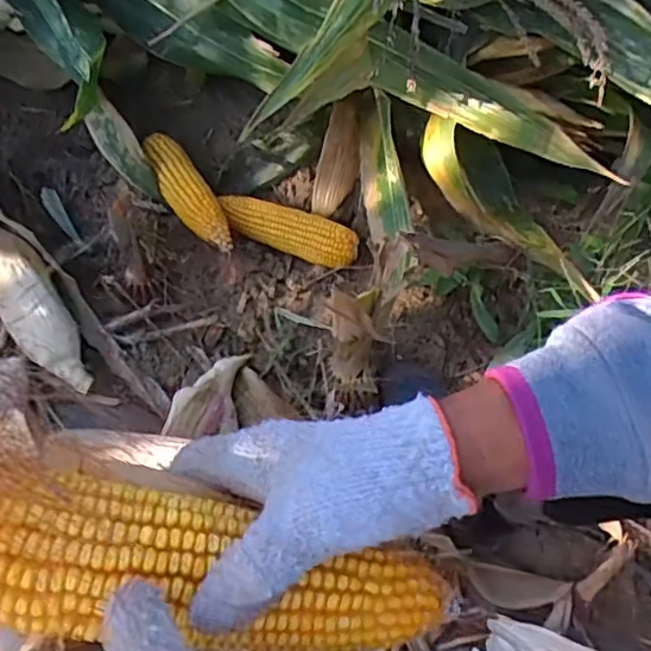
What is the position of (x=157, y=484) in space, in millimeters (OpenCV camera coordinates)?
(-76, 71, 309)

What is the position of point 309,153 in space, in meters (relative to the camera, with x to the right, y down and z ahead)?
(-0.023, -0.241, 0.930)

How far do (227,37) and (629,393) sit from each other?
2.516 ft

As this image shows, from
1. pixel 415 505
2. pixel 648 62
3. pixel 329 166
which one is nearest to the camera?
pixel 415 505

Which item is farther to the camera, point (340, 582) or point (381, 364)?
point (381, 364)

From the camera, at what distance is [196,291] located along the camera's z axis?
893 mm

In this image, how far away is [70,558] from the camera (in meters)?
0.257

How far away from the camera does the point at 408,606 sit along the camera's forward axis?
30.2 cm

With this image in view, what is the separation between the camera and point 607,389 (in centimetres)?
29.3

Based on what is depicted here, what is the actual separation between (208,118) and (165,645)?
835 millimetres

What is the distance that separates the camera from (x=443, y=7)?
804 millimetres

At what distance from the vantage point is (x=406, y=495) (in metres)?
0.278

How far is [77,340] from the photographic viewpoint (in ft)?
2.609

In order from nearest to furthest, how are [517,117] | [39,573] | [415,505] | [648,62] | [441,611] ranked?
[39,573], [415,505], [441,611], [648,62], [517,117]

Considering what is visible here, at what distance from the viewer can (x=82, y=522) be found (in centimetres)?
26.3

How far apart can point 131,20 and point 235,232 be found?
0.359 metres

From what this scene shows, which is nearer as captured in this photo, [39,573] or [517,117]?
[39,573]

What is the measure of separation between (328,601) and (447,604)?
6.7 cm

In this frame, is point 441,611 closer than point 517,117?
Yes

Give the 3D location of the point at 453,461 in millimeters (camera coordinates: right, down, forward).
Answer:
(54, 57, 286)

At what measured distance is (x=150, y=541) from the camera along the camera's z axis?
0.269m

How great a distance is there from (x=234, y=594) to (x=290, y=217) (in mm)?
672

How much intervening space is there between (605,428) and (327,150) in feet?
2.120
